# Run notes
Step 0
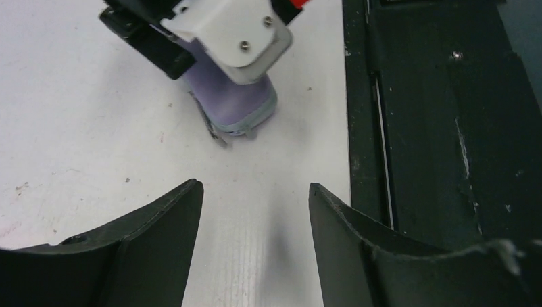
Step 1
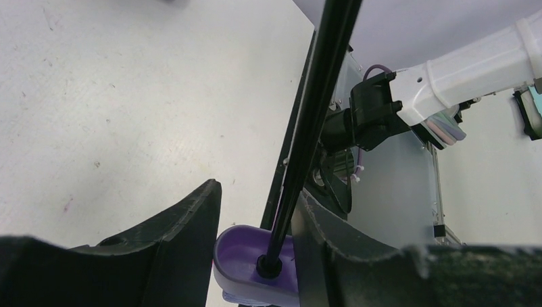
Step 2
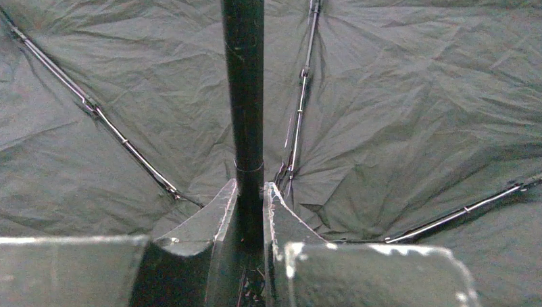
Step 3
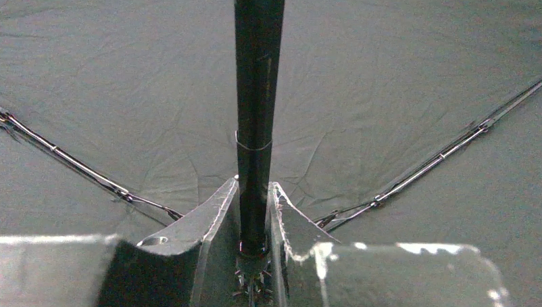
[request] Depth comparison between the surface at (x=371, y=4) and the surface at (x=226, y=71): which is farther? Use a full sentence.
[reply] Comparing the surface at (x=226, y=71) and the surface at (x=371, y=4), the more distant object is the surface at (x=371, y=4).
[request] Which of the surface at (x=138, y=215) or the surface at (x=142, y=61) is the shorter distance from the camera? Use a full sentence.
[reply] Of the surface at (x=138, y=215) and the surface at (x=142, y=61), the one in front from the camera's view is the surface at (x=138, y=215).
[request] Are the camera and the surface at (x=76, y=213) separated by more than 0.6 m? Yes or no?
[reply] No
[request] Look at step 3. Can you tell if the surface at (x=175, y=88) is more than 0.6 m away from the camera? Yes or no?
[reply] No
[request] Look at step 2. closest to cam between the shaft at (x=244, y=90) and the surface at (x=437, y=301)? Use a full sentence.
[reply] Checking the shaft at (x=244, y=90) against the surface at (x=437, y=301), the one with less depth is the surface at (x=437, y=301).
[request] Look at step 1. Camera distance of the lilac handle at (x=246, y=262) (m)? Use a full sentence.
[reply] The camera's distance to the lilac handle at (x=246, y=262) comes out to 0.144 m.
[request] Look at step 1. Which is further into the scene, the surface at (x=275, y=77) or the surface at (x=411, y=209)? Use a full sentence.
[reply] Between the surface at (x=275, y=77) and the surface at (x=411, y=209), the greater distance from the camera belongs to the surface at (x=411, y=209).
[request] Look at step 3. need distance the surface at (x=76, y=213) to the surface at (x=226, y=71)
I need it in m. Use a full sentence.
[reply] The surface at (x=76, y=213) and the surface at (x=226, y=71) are 0.194 m apart.
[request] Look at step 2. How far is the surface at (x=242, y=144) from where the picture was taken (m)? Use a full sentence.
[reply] The surface at (x=242, y=144) sits 0.099 m from the camera.
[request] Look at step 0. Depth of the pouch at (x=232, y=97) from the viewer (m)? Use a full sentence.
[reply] As far as I can tell, the pouch at (x=232, y=97) is 0.265 m from the camera.
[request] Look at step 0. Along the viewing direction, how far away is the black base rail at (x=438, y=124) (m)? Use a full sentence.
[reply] The depth at the black base rail at (x=438, y=124) is 0.275 m.
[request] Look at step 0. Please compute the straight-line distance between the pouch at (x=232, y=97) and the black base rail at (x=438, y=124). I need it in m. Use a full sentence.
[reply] The straight-line distance between the pouch at (x=232, y=97) and the black base rail at (x=438, y=124) is 0.193 m.
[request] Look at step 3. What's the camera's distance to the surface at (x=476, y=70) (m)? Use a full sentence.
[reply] The range from the camera to the surface at (x=476, y=70) is 0.333 m.
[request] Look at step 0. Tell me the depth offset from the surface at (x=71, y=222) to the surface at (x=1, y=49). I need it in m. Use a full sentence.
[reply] Compared with the surface at (x=71, y=222), the surface at (x=1, y=49) is farther from the lens by 0.127 m.
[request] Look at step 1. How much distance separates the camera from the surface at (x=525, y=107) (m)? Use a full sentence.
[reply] Along the camera's viewing axis, the surface at (x=525, y=107) is 2.146 m out.
